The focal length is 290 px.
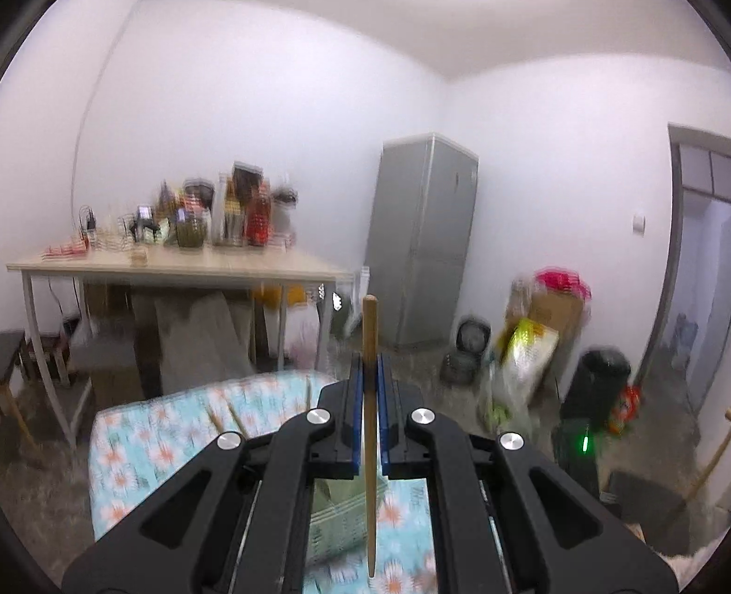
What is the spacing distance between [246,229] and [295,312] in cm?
69.9

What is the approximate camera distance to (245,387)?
0.562 metres

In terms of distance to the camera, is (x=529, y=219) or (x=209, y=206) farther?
(x=529, y=219)

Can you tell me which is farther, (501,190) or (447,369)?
(501,190)

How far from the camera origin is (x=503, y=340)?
1802 mm

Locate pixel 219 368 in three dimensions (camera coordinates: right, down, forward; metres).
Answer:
(-0.746, 0.368, 1.292)

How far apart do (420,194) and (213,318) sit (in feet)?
5.142

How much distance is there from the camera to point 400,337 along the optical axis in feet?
7.110

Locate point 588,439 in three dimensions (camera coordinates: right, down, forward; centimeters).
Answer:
(20.0, 13.0, 17.6)

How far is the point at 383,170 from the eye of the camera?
2309mm

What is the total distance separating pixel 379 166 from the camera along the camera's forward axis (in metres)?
2.370

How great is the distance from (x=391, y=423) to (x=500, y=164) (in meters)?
2.566

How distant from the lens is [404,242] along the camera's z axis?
210.6 cm

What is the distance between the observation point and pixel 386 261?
7.517 feet

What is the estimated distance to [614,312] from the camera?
1358 millimetres

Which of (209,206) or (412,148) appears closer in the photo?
(209,206)

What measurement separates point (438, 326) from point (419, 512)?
2.108m
